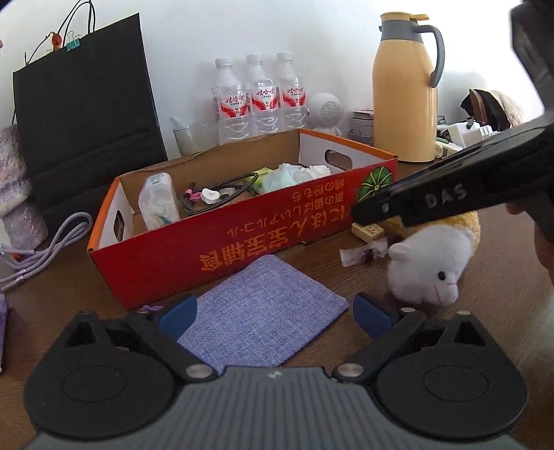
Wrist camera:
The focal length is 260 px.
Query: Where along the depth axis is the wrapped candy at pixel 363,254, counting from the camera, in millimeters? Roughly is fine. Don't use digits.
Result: Two hundred thirty-six millimetres
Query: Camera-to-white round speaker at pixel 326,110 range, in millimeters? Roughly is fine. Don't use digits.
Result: Four hundred ninety-one millimetres
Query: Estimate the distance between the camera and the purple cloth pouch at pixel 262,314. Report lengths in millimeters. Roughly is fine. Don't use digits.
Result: One hundred eighty-seven millimetres
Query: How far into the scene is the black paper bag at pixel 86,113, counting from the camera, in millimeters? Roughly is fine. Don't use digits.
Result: Two hundred eighty-nine millimetres
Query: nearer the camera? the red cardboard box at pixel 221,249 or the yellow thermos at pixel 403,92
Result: The red cardboard box
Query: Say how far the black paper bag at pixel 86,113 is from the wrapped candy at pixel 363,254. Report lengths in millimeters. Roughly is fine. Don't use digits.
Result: Four hundred thirty-one millimetres
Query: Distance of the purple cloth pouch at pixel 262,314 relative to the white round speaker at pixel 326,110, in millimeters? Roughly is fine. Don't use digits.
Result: Four hundred fifty-three millimetres
